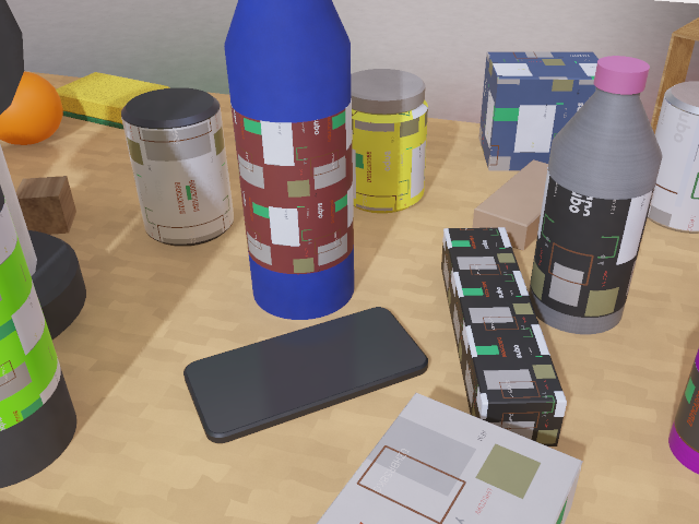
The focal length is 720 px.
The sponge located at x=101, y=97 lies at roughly 792 millimetres from the camera.
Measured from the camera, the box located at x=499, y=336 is 435 millimetres away.
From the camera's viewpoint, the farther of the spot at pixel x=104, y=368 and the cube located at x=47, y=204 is the cube located at x=47, y=204.
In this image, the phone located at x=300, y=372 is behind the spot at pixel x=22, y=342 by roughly 85 millimetres.
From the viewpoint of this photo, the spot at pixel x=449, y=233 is 534 millimetres away.
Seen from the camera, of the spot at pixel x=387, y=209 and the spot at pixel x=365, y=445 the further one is the spot at pixel x=387, y=209.
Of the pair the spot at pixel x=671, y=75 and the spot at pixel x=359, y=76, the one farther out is the spot at pixel x=671, y=75.
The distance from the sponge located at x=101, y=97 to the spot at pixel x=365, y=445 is 548 millimetres.
